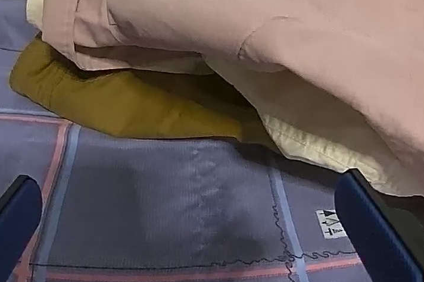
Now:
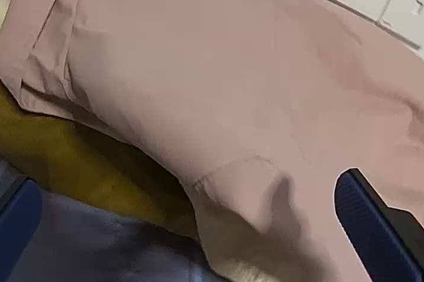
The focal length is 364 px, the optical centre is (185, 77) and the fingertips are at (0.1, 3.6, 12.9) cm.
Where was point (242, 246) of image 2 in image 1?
[304, 122]
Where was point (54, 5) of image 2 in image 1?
out of view
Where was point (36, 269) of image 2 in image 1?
[126, 206]
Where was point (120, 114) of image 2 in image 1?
[163, 23]
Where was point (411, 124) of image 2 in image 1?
out of view
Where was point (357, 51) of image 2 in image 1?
out of view
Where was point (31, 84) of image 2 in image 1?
[83, 43]
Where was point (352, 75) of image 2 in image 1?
out of view
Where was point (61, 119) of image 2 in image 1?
[118, 70]
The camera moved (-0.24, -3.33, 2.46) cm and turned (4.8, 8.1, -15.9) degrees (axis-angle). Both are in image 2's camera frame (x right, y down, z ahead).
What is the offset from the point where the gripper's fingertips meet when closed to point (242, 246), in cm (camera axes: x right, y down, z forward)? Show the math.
Same point in image 1: (304, 122)
Lens distortion: too large to triangulate
Estimated depth ≈ 18.3 cm
Right of the camera ≈ 3.2 cm
Down from the camera ≈ 9.3 cm
From the fingertips = (right, down, depth) − fingertips = (3.2, 9.3, 18.3) − (0.1, 3.6, 12.9) = (3.1, 5.7, 5.4) cm
Between the fingers? no
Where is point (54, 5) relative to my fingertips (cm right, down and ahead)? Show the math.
Same point in image 1: out of view, so can't triangulate
Estimated depth ≈ 23.1 cm
Right of the camera ≈ -8.8 cm
Down from the camera ≈ -4.9 cm
From the fingertips = (right, down, depth) − fingertips = (-8.8, -4.9, 23.1) − (0.1, 3.6, 12.9) = (-8.9, -8.5, 10.2) cm
Between the fingers? no
